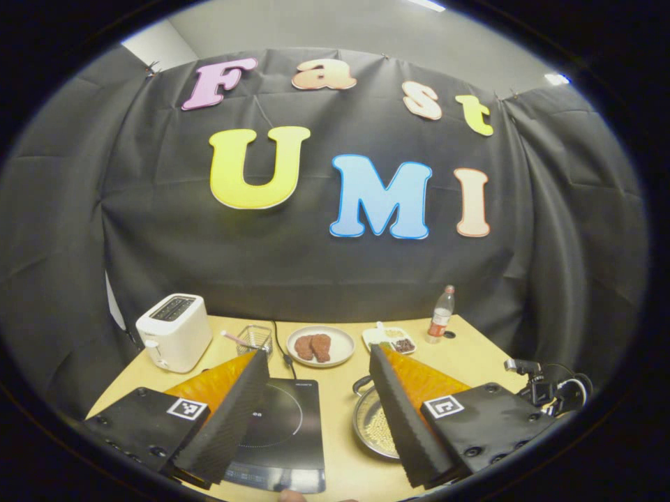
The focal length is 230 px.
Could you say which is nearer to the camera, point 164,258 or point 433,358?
point 433,358

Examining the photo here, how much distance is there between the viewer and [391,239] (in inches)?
31.23

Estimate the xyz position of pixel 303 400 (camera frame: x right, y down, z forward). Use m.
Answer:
(-0.058, 0.369, 0.379)

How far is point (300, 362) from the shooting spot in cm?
56.8

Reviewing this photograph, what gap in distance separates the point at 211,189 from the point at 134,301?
714 mm

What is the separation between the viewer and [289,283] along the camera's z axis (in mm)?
787

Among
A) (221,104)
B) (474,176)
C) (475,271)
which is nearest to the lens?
(221,104)

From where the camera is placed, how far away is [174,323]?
16.74 inches

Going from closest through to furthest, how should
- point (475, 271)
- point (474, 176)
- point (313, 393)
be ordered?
point (313, 393)
point (474, 176)
point (475, 271)

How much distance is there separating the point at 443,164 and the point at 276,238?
2.377ft

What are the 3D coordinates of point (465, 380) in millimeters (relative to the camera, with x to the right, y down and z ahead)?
(400, 423, 466)

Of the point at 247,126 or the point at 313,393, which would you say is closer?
the point at 313,393

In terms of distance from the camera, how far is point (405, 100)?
0.69 meters

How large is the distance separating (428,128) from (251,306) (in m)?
1.08

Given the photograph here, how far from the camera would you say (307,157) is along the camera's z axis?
2.290 ft

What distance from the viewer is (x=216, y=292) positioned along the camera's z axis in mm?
758

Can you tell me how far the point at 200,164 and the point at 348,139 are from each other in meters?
0.54

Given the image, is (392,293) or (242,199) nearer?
(242,199)

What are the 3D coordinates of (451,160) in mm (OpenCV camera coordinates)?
(490, -419, 760)

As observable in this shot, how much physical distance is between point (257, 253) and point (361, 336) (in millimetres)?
503

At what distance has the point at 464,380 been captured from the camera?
46.7 cm

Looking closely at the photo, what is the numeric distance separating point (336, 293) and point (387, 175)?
52.8 centimetres

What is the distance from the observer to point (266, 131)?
657mm
